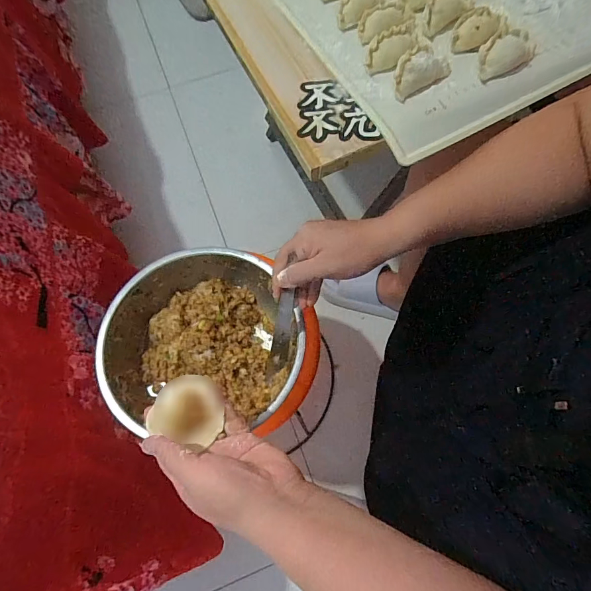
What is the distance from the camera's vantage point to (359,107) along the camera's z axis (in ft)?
1.148

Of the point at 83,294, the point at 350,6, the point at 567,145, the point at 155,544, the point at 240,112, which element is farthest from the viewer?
the point at 240,112

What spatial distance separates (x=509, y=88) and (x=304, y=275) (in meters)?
0.256

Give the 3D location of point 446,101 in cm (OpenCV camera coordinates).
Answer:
(13.7, -17.4, 34.4)

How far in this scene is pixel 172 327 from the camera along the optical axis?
47.5 centimetres

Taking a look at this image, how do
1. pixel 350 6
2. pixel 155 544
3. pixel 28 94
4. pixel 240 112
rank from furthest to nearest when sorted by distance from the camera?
1. pixel 240 112
2. pixel 28 94
3. pixel 155 544
4. pixel 350 6

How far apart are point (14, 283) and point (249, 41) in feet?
1.264

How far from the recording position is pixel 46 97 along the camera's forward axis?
30.74 inches

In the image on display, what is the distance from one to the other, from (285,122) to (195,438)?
0.287m

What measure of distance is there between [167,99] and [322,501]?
1164mm

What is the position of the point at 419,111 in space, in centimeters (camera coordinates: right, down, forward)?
(11.1, -16.3, 34.2)

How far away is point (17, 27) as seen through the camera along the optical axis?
0.783 meters

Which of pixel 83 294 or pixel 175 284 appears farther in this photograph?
pixel 83 294

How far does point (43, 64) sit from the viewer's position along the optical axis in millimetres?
810

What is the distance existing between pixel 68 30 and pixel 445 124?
46.82 inches

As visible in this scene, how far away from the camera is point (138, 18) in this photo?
133.8cm

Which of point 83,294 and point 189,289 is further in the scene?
point 83,294

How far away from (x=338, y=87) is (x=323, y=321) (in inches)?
20.34

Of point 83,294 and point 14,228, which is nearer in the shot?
point 14,228

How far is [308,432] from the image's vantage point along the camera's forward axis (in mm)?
745

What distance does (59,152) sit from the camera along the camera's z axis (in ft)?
2.290

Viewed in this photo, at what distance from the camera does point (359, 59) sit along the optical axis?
365 millimetres

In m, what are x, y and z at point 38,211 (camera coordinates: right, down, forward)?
(-0.370, -0.121, 0.574)
